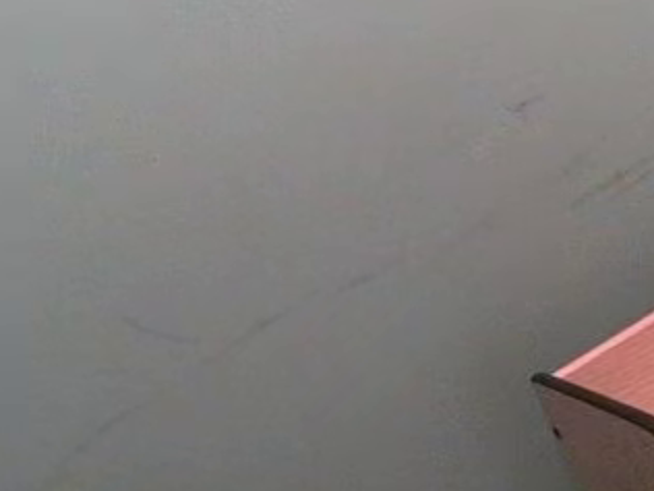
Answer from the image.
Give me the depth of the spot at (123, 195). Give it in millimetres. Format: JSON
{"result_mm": 361}
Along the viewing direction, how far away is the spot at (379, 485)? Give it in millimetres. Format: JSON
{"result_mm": 410}
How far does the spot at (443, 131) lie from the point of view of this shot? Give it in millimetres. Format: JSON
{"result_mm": 387}
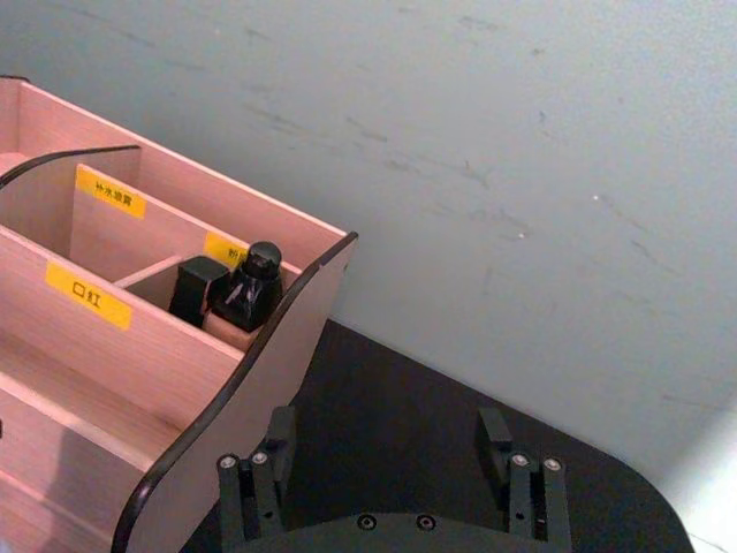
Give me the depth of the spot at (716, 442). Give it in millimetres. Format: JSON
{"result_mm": 399}
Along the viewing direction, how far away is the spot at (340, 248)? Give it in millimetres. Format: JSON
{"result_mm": 265}
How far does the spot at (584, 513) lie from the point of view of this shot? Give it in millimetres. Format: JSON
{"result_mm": 347}
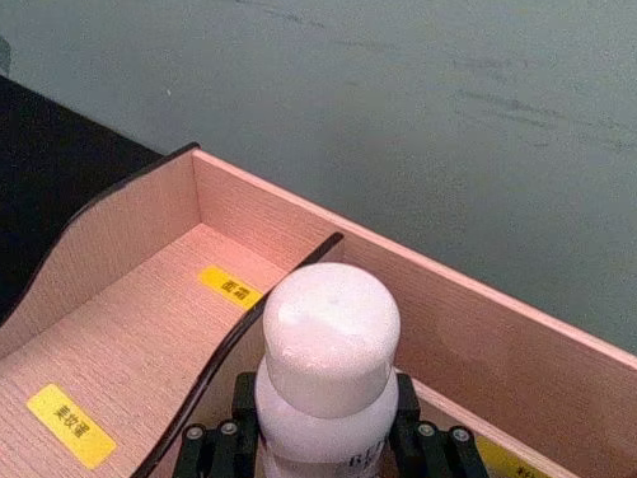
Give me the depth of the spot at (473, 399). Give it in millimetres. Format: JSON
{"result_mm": 254}
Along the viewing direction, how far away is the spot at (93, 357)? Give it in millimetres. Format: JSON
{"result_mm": 243}
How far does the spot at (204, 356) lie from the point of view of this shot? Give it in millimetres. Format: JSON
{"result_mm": 246}
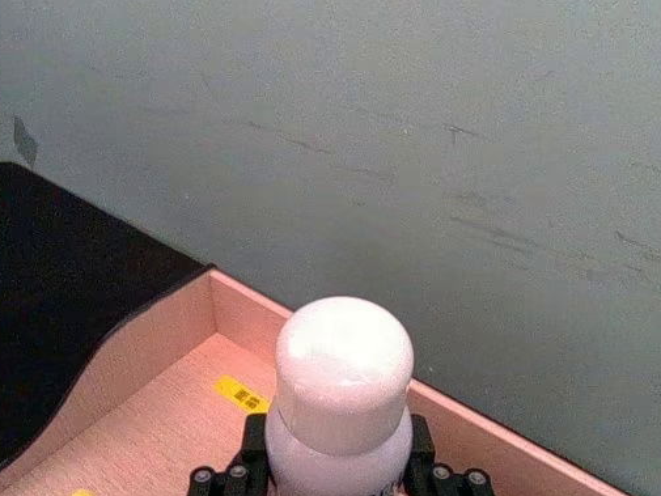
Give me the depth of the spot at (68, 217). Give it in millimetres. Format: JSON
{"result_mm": 630}
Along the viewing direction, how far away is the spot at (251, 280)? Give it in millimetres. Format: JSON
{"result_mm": 530}
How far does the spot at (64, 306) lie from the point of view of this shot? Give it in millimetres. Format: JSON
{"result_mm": 498}
